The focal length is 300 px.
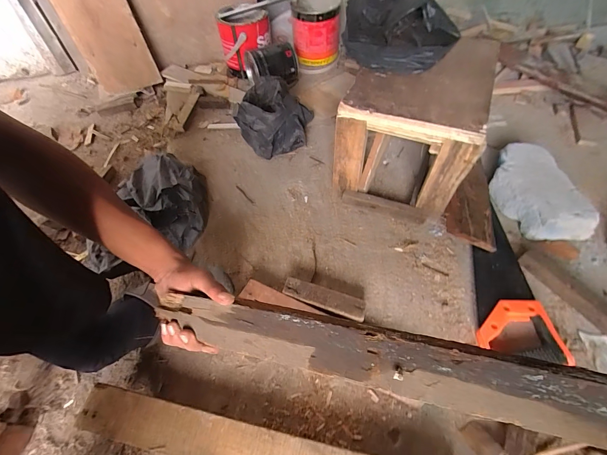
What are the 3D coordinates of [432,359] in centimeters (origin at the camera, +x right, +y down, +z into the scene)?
(12.6, 12.9, 29.7)

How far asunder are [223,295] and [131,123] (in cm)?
80.3

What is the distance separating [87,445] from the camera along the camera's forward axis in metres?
0.448

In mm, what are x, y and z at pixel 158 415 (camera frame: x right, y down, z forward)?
(-192, 250, 403)

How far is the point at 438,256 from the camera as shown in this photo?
0.572 metres

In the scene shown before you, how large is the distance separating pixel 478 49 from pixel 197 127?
2.220ft

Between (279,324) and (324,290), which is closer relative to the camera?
(279,324)

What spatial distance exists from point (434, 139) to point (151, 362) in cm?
57.1

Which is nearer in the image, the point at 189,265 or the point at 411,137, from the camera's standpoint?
the point at 189,265

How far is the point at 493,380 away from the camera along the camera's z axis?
0.282 meters

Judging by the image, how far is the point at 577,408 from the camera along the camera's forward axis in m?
0.264

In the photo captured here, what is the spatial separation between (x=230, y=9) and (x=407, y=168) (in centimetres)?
71.1

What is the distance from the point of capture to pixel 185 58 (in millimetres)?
997

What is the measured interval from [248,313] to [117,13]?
95.4 centimetres

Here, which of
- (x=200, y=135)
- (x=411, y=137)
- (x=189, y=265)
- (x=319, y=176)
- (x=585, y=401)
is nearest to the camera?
(x=585, y=401)

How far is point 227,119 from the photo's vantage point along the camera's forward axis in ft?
2.725

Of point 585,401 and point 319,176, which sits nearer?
point 585,401

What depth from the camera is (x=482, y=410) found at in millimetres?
285

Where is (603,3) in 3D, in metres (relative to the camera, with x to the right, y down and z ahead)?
(1.128, -0.843, 1.145)

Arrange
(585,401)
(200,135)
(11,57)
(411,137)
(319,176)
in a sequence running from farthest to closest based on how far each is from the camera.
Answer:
(11,57) → (200,135) → (319,176) → (411,137) → (585,401)

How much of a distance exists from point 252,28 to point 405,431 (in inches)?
38.91

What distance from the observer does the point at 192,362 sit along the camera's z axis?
478mm

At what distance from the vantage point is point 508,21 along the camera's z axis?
106.7cm
